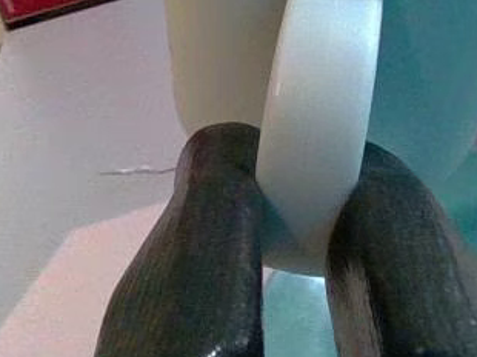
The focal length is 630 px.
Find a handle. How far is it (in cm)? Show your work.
Location: (322, 76)
Endpoints: (266, 102), (368, 118)
Size in pixels = √((368 − 266)² + (118 − 102)²) = 103 px
Actual size ≈ 1.2 cm
Distance from the camera = focal length × actual size / size in pixels = 630 × 1.2 / 103 = 7.3 cm
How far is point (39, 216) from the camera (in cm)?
37.2
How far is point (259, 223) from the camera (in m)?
0.073
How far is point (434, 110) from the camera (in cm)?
11.4
